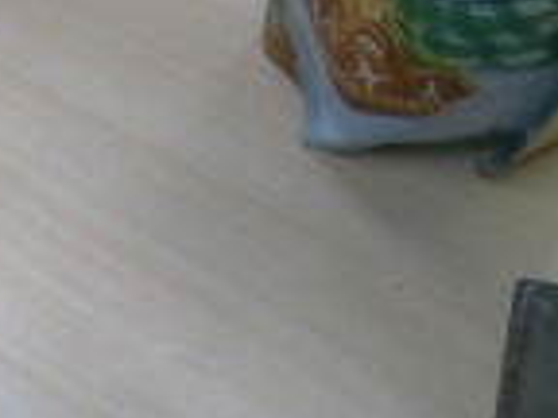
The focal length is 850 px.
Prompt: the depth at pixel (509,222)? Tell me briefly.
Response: Approximately 192 mm.

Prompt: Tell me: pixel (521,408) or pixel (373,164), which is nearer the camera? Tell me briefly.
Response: Should be pixel (521,408).

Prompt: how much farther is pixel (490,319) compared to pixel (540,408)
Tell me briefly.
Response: by 79 mm

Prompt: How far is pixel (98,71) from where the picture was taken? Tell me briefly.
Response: 214 mm from the camera.

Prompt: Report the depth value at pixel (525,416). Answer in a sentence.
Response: It's roughly 98 mm from the lens.

